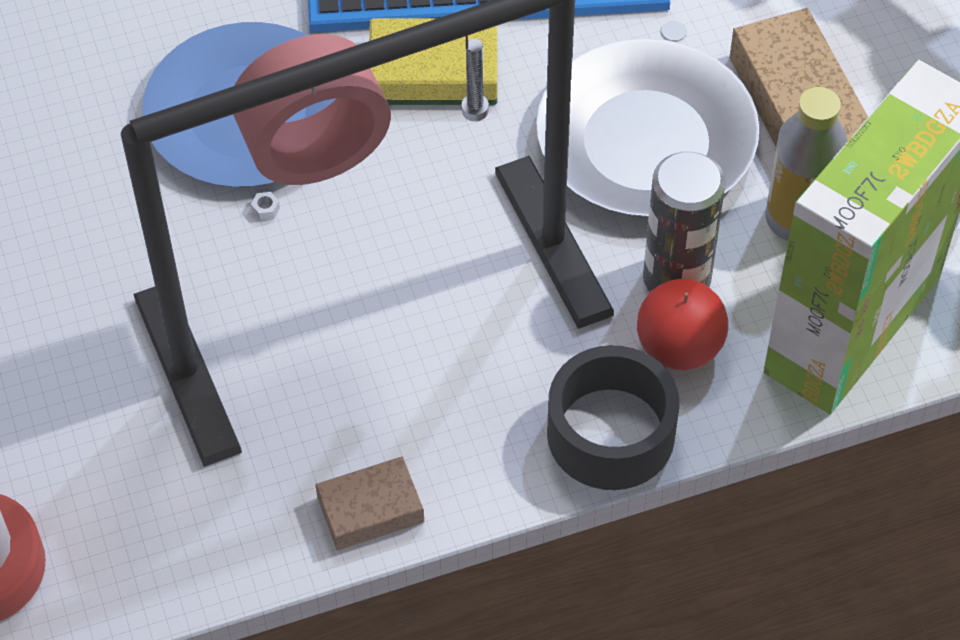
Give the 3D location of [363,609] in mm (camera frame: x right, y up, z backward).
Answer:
(-127, -316, -2501)

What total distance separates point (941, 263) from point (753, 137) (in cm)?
18.4

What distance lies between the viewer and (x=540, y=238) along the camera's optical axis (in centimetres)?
177.8

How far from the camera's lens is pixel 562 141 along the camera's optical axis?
1.663m

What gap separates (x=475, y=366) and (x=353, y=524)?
0.559 feet

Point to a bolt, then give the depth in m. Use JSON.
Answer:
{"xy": [474, 83], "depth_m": 1.570}

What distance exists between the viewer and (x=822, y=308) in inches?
63.34

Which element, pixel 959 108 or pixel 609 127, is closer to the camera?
pixel 959 108

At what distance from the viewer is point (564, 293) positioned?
1.751 m

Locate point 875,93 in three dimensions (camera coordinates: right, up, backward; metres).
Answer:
(0.323, 0.185, -1.868)

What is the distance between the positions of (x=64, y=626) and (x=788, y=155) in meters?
0.631

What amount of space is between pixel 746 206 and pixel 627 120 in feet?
0.404

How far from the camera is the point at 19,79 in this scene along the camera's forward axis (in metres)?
1.880

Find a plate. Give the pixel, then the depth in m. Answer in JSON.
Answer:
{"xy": [651, 119], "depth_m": 1.850}

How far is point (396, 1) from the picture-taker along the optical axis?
1901 millimetres

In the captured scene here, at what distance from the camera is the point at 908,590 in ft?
8.233

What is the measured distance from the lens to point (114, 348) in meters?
1.740

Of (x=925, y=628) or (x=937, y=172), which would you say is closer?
(x=937, y=172)

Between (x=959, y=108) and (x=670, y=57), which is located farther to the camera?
(x=670, y=57)
